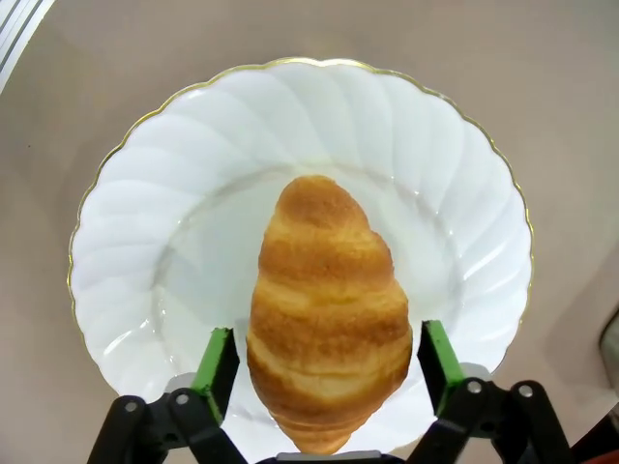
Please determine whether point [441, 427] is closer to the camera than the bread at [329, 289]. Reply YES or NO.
YES
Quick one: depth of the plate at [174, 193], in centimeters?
I'd estimate 12.4 centimeters.
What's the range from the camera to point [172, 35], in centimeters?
It's about 11.1 centimeters away.
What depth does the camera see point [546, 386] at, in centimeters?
It's roughly 21.0 centimeters from the lens.
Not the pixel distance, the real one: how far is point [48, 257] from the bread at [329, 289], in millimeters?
137 millimeters
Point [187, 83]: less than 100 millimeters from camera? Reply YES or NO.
NO
